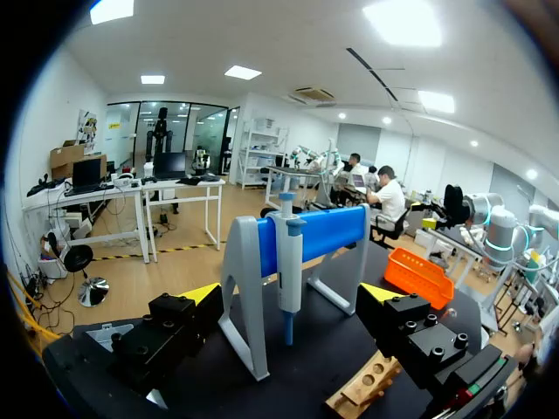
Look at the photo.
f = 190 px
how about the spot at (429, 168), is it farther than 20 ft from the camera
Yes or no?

No.

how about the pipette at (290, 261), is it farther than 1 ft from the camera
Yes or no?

No.

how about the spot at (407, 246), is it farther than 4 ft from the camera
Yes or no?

Yes.

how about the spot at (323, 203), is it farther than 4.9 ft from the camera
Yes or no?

Yes.

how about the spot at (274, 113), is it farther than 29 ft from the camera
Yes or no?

No.

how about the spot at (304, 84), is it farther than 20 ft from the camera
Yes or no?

No.

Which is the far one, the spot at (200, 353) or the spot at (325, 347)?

spot at (325, 347)

